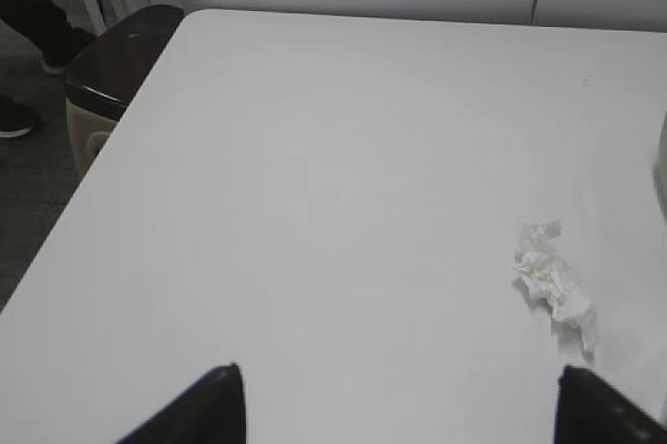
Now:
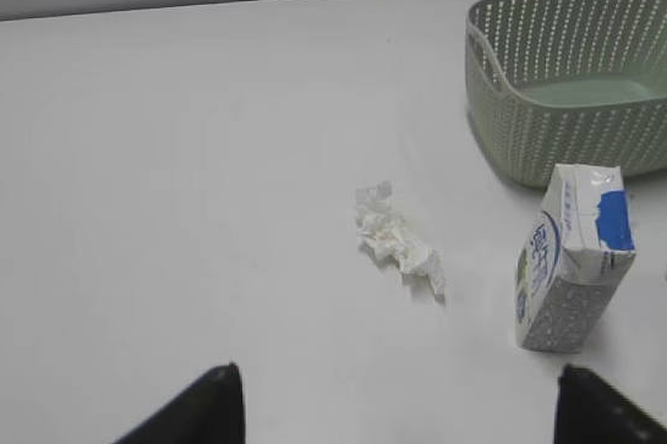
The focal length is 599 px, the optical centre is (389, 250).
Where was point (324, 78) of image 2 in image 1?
[512, 109]
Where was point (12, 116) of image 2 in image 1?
[231, 99]
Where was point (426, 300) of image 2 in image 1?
[573, 354]
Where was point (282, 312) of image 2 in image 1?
[426, 328]
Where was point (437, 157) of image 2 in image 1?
[613, 208]
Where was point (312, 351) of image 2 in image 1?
[447, 373]
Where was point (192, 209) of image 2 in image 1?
[364, 212]
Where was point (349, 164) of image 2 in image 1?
[519, 198]
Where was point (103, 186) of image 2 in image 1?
[292, 175]
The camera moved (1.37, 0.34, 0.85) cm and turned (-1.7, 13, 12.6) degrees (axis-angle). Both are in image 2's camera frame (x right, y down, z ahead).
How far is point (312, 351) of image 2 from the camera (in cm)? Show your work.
Match in image 1: (447, 373)
Lens distortion: small
Without the rotation = (447, 373) rotated by (1.7, -13, -12.6) degrees = (335, 354)
Parallax in x = 335 - 312 = 23 px
Pixels from centre = 335 - 389 = -54 px
Depth = (focal length * move right - pixels from centre * move ahead) / parallax = (599 * 1.37 - (-54) * 0.85) / 23 = (820.63 - (-45.9)) / 23 = 866.53 / 23 = 37.7 cm
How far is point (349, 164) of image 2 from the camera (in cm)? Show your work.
Match in image 1: (519, 198)
Lens distortion: small
Without the rotation = (519, 198) rotated by (1.7, -13, -12.6) degrees = (366, 169)
Parallax in x = 366 - 349 = 17 px
Pixels from centre = 366 - 389 = -23 px
Depth = (focal length * move right - pixels from centre * move ahead) / parallax = (599 * 1.37 - (-23) * 0.85) / 17 = (820.63 - (-19.55)) / 17 = 840.18 / 17 = 49.4 cm
